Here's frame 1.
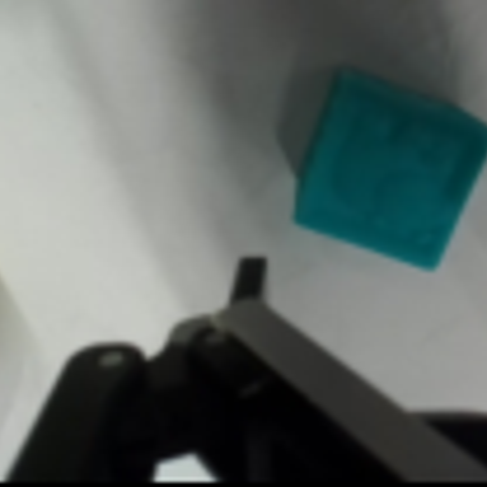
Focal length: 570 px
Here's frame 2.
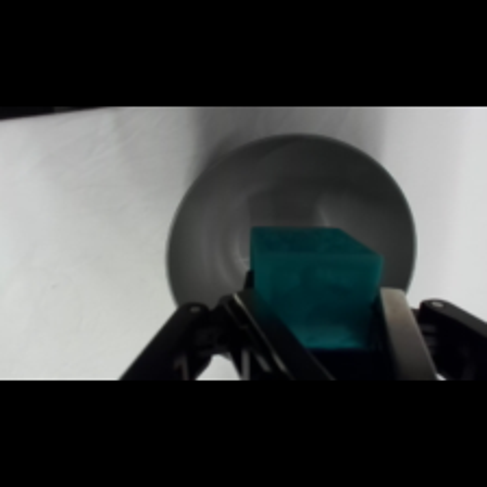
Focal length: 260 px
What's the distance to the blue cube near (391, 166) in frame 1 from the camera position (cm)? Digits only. 19.2
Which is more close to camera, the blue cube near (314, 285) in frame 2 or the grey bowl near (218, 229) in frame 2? blue cube
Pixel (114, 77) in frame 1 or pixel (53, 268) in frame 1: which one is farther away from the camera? pixel (53, 268) in frame 1
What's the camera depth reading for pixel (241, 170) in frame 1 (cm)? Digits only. 25.0
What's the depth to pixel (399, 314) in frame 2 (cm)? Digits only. 9.7
